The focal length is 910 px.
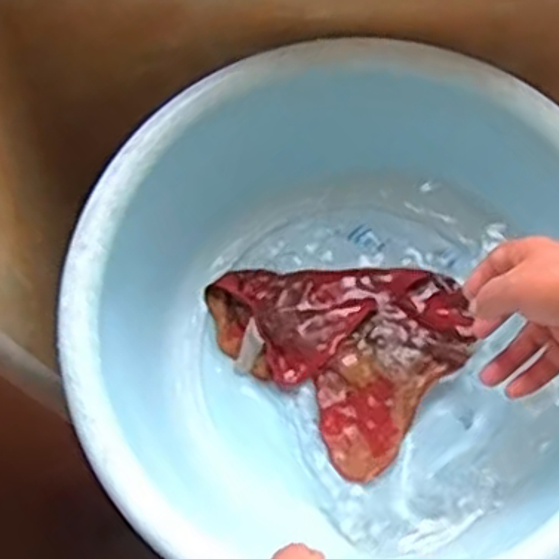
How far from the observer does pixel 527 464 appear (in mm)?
636

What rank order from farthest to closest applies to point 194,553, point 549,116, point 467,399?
point 467,399 > point 549,116 > point 194,553

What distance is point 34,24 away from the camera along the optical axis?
2.086 feet

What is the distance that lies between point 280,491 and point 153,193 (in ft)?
0.795

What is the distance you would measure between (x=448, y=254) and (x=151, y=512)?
31.2 cm

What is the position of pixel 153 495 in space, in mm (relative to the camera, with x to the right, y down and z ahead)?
(-70, 121, 536)

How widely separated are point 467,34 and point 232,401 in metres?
0.326

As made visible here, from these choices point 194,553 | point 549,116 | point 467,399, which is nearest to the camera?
point 194,553

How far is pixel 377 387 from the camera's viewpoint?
0.673 metres

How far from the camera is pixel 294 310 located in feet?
2.263

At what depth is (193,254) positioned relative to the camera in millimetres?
714

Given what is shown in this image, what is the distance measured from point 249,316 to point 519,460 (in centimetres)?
22.0

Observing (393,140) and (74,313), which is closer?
(74,313)

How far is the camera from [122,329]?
2.218ft

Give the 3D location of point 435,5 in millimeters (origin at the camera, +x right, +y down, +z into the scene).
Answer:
(111, -196, 625)

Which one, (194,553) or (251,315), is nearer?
(194,553)

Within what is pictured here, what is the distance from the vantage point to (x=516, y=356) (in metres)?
0.589

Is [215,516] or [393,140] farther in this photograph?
[393,140]

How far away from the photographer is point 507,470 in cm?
64.0

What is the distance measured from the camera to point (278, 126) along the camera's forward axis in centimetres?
73.6

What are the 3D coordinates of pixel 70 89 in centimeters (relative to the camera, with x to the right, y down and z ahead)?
(-16.0, -14.7, 70.4)

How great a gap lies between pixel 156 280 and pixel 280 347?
107 mm

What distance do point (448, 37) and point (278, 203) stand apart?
19.1cm
